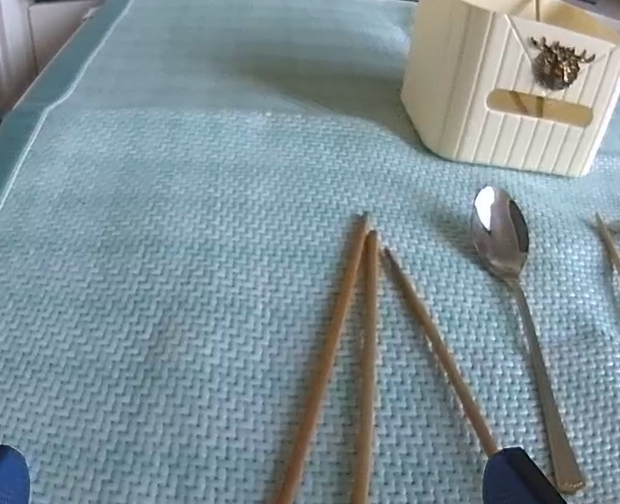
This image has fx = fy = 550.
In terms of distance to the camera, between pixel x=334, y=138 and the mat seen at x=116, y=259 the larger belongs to pixel x=334, y=138.
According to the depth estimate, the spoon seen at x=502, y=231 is 33.1 centimeters from the camera.
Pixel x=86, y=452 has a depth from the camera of 20.5 centimeters.
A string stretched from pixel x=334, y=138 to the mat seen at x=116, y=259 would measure 20.0 centimeters.
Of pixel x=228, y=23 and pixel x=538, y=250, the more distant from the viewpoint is pixel x=228, y=23.
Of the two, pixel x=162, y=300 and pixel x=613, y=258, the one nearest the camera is pixel x=162, y=300.
